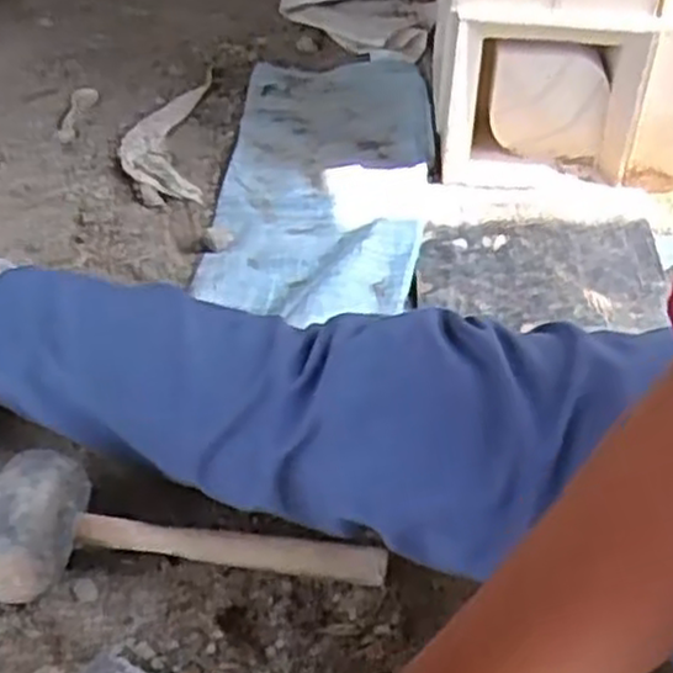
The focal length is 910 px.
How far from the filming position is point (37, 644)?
2.126ft

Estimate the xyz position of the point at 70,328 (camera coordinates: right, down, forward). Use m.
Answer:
(-0.202, -0.007, 0.715)

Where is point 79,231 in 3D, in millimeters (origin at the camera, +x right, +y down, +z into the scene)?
(-271, -113, 983)

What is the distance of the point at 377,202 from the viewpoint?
0.988 meters

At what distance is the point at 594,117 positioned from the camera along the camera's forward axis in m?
0.988

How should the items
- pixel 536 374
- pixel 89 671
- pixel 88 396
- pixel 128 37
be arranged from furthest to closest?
1. pixel 128 37
2. pixel 88 396
3. pixel 89 671
4. pixel 536 374

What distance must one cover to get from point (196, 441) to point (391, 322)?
176mm

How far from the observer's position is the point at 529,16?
2.981 feet

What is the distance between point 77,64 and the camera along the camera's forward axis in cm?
123.7

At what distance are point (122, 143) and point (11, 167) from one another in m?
0.126

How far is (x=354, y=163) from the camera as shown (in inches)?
41.64

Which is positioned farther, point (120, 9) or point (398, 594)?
point (120, 9)

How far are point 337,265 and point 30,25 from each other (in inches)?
29.10

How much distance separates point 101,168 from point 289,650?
0.639 metres

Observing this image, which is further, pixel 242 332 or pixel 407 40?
pixel 407 40

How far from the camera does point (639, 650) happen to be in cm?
34.7

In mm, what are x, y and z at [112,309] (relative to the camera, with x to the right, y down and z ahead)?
(-170, -21, 709)

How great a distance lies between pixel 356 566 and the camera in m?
0.671

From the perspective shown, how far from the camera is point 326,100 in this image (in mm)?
1181

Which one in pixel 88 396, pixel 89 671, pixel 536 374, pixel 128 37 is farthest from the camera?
pixel 128 37

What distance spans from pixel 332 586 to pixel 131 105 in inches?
28.91

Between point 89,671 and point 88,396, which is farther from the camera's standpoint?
point 88,396

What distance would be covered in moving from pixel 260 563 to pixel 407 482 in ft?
0.591
